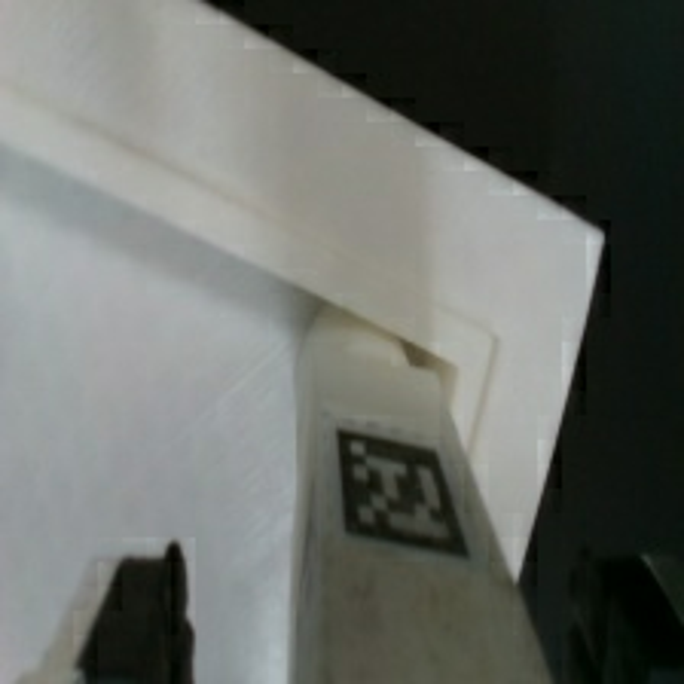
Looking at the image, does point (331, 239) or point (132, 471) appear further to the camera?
point (132, 471)

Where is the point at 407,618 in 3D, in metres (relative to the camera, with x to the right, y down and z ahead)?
(0.007, 0.019, 0.058)

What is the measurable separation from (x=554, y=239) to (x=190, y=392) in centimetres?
10.0

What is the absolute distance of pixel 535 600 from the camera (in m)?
0.166

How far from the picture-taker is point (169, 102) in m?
0.101

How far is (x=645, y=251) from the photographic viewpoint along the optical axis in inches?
5.82

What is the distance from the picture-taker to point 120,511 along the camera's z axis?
143 millimetres

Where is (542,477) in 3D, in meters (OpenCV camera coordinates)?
(0.051, 0.021, 0.126)

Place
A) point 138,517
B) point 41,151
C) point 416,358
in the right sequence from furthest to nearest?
point 138,517 > point 416,358 > point 41,151

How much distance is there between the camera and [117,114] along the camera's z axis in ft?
0.329

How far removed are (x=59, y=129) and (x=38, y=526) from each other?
0.251ft

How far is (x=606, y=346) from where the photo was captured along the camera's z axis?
152 mm

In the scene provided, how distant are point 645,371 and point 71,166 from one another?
16.4 centimetres

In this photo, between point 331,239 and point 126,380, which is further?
point 126,380

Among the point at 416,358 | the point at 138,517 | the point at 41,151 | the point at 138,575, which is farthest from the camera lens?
the point at 138,517

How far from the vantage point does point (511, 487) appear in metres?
0.125

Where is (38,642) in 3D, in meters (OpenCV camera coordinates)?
(-0.095, 0.053, 0.149)

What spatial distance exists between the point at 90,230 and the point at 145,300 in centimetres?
1.7

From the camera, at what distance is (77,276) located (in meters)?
0.130

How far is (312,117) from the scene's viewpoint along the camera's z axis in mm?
104

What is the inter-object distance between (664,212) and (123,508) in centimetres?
16.9
